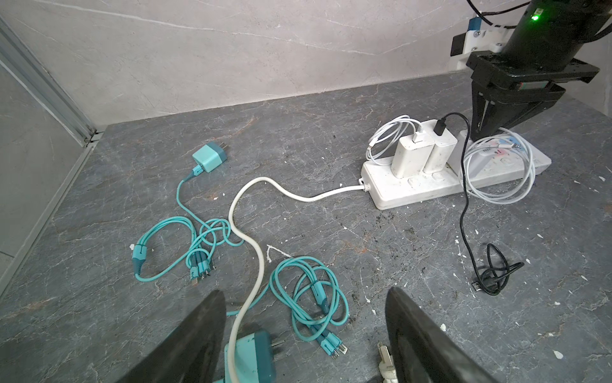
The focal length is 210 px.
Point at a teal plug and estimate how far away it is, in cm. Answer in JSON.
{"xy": [255, 354], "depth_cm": 21.3}
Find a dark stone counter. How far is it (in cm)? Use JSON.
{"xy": [331, 109], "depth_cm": 51.5}
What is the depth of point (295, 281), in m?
0.282
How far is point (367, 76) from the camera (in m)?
0.595
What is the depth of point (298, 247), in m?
0.310
